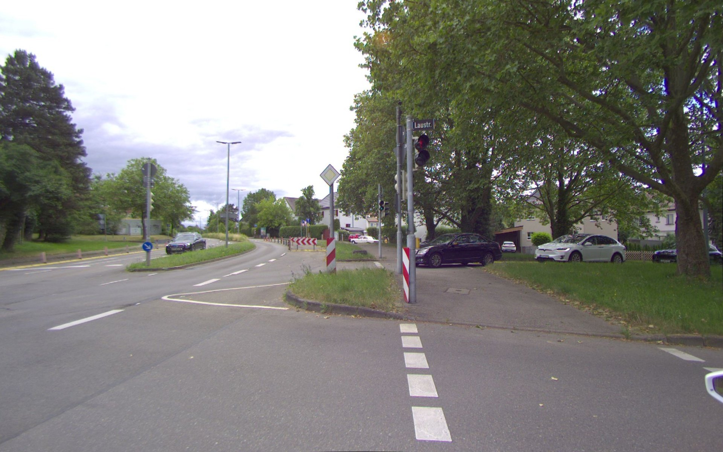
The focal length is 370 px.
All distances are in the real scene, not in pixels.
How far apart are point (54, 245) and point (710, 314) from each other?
42.9m

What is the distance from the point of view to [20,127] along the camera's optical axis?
27211 mm

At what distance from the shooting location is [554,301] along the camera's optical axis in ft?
23.7

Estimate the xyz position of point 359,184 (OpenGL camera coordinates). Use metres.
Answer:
(-0.45, 3.59, -31.40)

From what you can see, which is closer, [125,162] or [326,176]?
[326,176]

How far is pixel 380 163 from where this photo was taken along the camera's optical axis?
2627 cm

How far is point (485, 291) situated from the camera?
806 centimetres

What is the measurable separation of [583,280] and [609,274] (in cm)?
202

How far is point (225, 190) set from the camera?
28735mm

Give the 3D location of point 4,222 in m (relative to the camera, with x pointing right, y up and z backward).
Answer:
(-28.00, 0.48, -28.85)

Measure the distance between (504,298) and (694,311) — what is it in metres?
2.88

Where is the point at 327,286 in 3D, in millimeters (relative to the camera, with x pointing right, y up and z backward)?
(-719, -1096, -7326)

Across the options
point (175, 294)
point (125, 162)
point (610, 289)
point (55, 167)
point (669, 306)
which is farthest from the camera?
point (125, 162)

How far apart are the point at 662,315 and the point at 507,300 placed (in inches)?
92.7

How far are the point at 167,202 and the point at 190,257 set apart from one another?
4820 centimetres

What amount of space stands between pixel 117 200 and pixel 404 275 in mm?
62496

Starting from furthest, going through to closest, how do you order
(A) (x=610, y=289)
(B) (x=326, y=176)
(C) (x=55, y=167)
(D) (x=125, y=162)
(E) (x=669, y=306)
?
1. (D) (x=125, y=162)
2. (C) (x=55, y=167)
3. (B) (x=326, y=176)
4. (A) (x=610, y=289)
5. (E) (x=669, y=306)

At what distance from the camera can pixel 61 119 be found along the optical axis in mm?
29416

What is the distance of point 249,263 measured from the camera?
16.6m

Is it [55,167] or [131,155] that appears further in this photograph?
[131,155]

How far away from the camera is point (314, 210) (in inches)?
2949

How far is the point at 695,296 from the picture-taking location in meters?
7.03

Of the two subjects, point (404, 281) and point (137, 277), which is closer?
point (404, 281)
